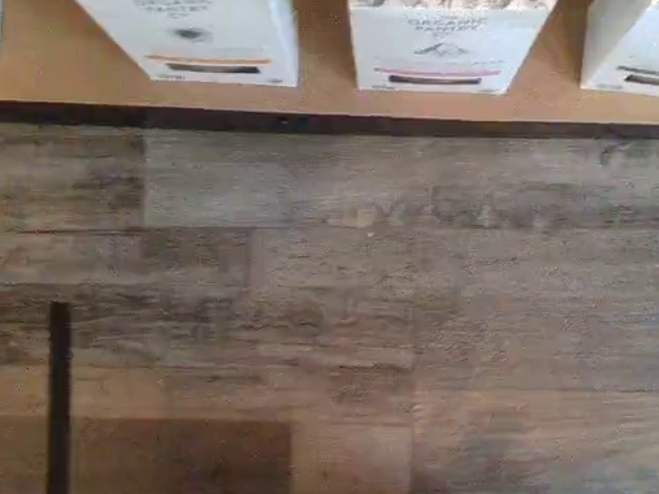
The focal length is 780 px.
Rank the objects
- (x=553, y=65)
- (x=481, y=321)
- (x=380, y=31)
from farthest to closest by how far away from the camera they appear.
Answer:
(x=481, y=321)
(x=553, y=65)
(x=380, y=31)

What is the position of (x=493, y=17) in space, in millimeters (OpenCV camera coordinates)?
(98, -137, 475)

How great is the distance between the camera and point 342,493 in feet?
2.240

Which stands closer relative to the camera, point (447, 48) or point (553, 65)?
point (447, 48)

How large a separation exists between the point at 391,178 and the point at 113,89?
0.813ft

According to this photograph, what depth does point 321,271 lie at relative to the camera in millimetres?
706

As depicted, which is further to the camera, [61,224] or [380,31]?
[61,224]

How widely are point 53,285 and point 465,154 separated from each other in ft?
1.281

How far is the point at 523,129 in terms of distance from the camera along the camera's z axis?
2.303ft

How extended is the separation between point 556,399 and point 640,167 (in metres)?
0.220

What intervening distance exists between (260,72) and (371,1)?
16.8cm

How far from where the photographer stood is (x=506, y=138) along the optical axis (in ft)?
2.324

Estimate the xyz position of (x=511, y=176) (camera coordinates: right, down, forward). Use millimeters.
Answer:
(164, -64, 704)

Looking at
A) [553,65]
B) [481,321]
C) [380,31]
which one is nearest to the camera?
[380,31]

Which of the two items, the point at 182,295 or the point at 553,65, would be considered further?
the point at 182,295

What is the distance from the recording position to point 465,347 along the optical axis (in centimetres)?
68.9

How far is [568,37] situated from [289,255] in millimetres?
299

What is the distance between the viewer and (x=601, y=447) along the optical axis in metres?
0.673

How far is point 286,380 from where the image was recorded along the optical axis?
69.8 centimetres

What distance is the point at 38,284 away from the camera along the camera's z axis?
2.365ft

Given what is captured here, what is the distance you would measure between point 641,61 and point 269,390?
40.3 cm

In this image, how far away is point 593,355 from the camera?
2.236 feet

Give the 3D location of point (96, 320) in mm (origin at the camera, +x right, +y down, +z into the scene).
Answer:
(-209, 66, 715)
